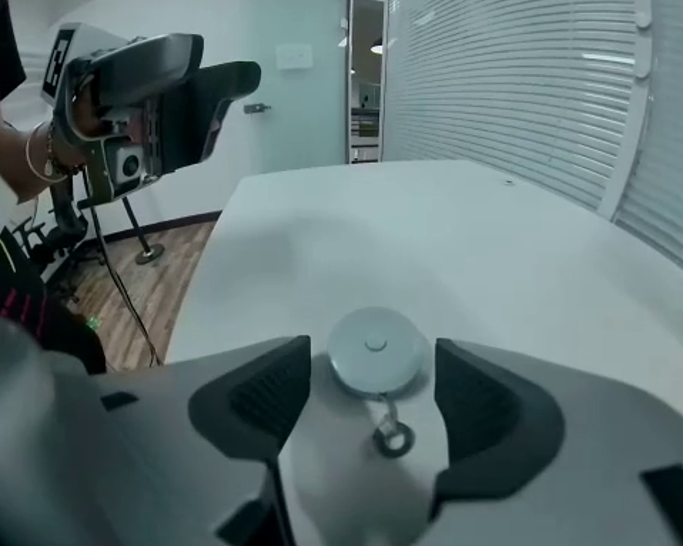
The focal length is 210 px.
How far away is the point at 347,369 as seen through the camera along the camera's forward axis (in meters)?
0.097

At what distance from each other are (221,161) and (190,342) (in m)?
1.965

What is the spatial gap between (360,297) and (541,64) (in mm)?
612

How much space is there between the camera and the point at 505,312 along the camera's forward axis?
12.3 centimetres

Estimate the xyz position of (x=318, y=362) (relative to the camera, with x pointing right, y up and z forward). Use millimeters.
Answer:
(-13, -49, 116)

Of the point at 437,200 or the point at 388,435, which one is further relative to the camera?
the point at 437,200

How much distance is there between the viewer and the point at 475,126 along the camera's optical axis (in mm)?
445

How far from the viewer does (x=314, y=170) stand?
40.4 cm

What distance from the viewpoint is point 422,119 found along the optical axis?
64.5cm

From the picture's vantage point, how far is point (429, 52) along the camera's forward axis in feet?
1.559

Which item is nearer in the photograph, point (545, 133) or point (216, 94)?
point (216, 94)

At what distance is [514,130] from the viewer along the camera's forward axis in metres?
0.344

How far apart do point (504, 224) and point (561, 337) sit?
160 mm

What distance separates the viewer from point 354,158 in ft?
6.132

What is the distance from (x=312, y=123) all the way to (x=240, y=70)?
179.4 cm

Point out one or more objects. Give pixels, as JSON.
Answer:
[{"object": "small pull ring", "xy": [391, 442]}]

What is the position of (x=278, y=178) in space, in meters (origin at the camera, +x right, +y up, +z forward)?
(-0.120, 0.169, 0.371)

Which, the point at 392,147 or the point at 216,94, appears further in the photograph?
the point at 392,147
